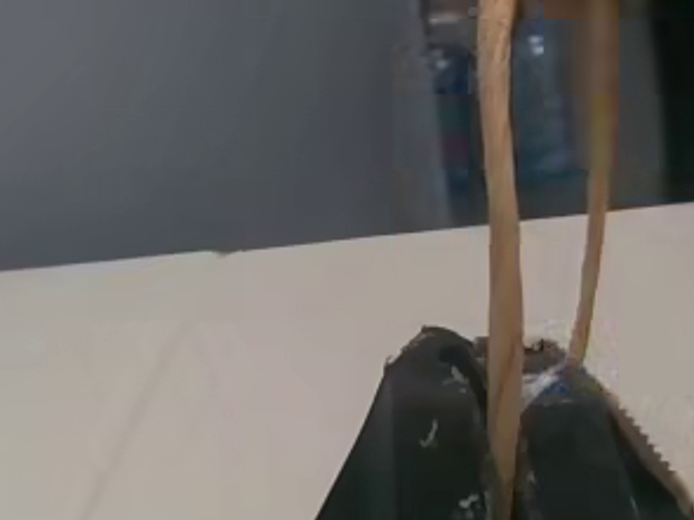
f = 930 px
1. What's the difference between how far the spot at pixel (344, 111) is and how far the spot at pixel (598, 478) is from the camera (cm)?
Along the optical axis, the spot at pixel (344, 111) lies beyond the spot at pixel (598, 478) by 72.0 cm.
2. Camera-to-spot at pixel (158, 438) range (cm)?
The depth of the spot at pixel (158, 438) is 47.0 cm.
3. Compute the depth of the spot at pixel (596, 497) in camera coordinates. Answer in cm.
Relative to the camera, the spot at pixel (596, 497) sits at a depth of 6.6 cm.
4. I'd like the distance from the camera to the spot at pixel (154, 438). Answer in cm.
The camera sees the spot at pixel (154, 438) at a depth of 47.1 cm.
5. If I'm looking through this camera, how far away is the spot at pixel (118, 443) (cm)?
The spot at pixel (118, 443) has a depth from the camera of 47.5 cm.
